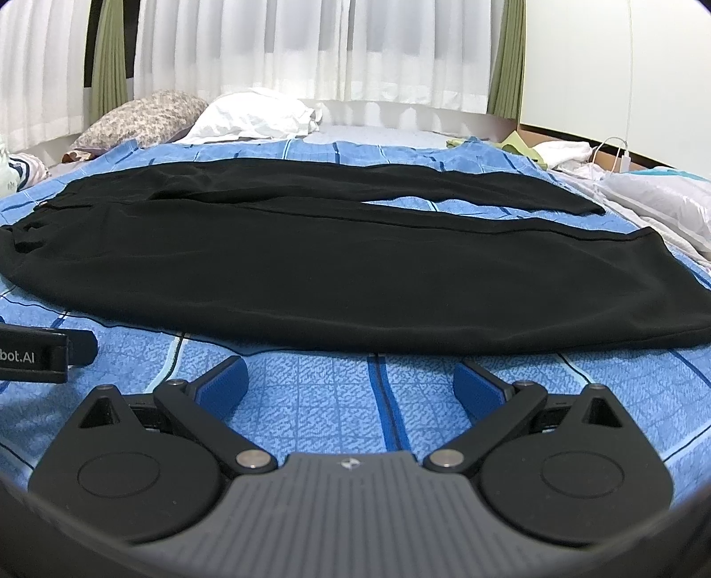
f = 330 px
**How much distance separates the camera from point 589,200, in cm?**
Somewhere near 48.7 centimetres.

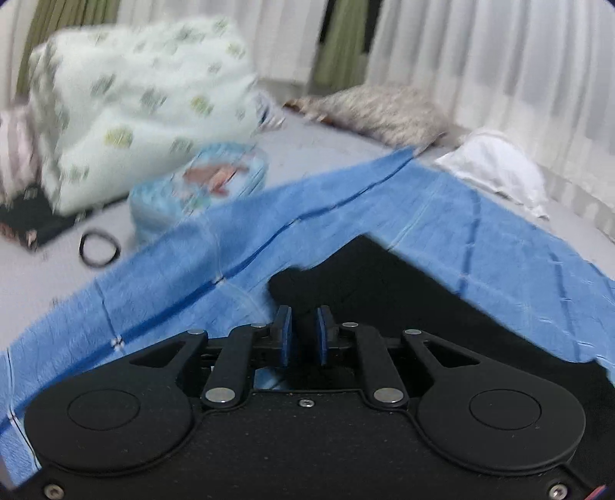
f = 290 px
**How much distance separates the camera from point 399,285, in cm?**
Somewhere near 27.7 centimetres.

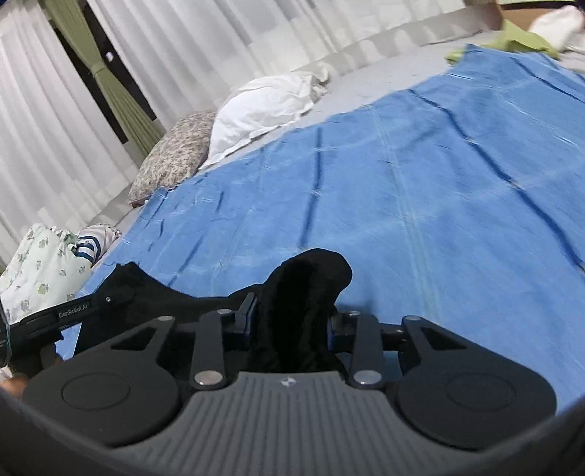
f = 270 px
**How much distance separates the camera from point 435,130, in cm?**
Somewhere near 29.3 centimetres.

